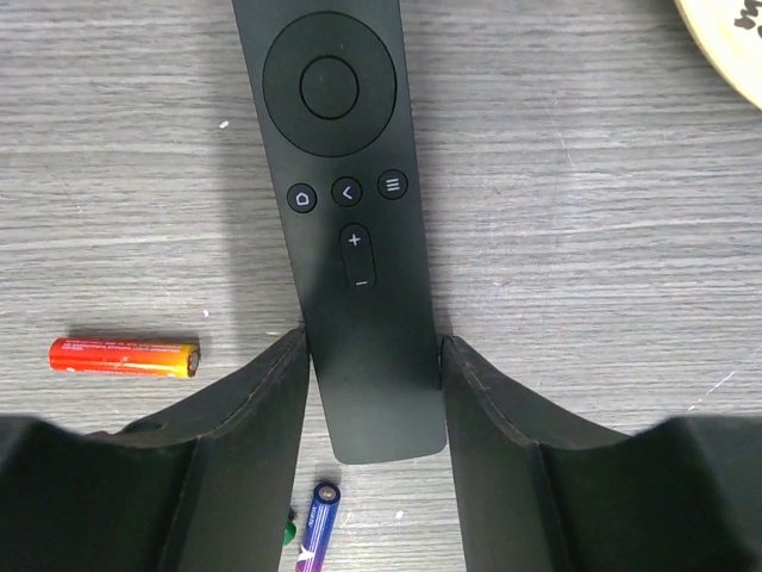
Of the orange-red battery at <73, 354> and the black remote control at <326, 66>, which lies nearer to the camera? the black remote control
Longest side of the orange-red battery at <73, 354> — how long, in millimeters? 44 mm
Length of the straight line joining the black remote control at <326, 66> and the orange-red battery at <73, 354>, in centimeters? 11.4 cm
